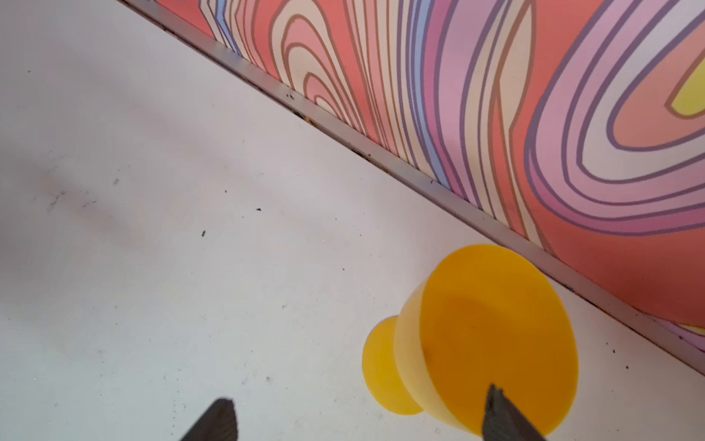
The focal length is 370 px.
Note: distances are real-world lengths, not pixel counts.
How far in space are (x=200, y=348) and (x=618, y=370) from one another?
0.39 metres

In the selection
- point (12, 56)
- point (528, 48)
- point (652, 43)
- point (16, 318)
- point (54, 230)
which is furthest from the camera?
point (12, 56)

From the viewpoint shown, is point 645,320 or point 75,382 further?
point 645,320

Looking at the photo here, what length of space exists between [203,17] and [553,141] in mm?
409

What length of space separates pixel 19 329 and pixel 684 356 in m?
0.61

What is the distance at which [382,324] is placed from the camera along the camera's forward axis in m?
0.34

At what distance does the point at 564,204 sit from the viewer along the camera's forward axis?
362 mm

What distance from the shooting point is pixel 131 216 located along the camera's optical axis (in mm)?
344

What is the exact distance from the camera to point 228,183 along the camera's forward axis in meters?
0.37

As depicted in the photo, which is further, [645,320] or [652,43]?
[645,320]

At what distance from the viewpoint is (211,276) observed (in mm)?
335

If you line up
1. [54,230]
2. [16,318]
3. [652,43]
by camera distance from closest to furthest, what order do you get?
[652,43], [16,318], [54,230]

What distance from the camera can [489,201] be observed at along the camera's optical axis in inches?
16.21

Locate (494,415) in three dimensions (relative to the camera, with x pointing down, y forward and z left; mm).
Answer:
(42, 88, -33)

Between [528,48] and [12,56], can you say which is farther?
[12,56]

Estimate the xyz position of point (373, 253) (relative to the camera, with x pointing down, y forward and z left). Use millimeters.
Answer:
(30, 366, -20)

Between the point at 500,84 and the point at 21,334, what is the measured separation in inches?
16.86

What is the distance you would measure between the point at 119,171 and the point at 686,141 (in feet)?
1.55

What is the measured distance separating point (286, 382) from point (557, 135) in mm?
299

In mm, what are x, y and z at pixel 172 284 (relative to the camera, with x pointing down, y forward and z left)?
(52, 327, 157)

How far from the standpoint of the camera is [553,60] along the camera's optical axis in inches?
10.73

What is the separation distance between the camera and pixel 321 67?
0.40 meters

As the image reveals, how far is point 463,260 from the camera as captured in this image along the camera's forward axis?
0.643ft
